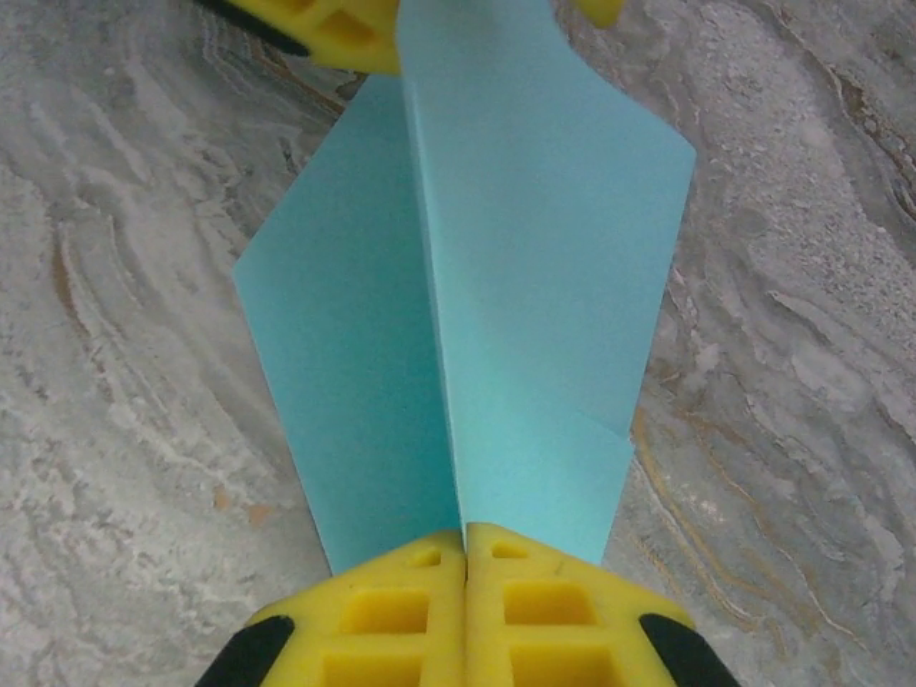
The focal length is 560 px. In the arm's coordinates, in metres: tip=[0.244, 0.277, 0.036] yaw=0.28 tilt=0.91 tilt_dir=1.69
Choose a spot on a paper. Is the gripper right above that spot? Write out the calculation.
Paper: pixel (520, 221)
Going straight down, the gripper lands at: (445, 565)
Offset right in the image ≈ 0.020 m
Offset up in the image ≈ 0.084 m
Image right, in the arm's axes = (cos(yaw), sin(yaw)) = (cos(0.28), sin(0.28)) = (0.961, 0.276)
Image up, in the arm's axes = (-sin(yaw), cos(yaw)) = (-0.276, 0.961)
Move = offset right × image right + offset up × image up = 0.020 × (0.961, 0.276) + 0.084 × (-0.276, 0.961) = (-0.004, 0.086) m
Goal = tip + move = (0.244, 0.277) + (-0.004, 0.086) = (0.240, 0.363) m
Length of the move = √((-0.004)² + 0.086²) = 0.086 m
Lined up (within 0.02 m)? 0.086 ≥ 0.02, so no
